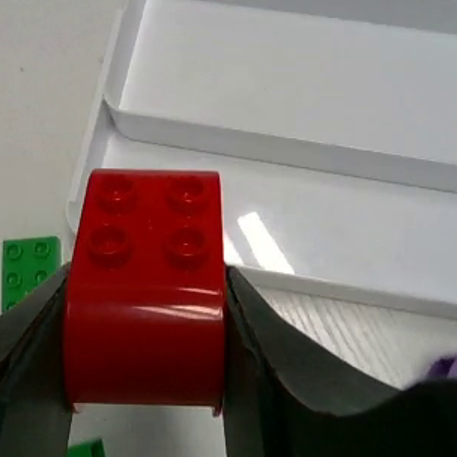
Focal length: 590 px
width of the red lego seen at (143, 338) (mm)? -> 33
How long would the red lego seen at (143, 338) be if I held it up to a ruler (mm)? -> 56
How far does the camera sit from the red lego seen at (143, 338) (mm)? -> 118
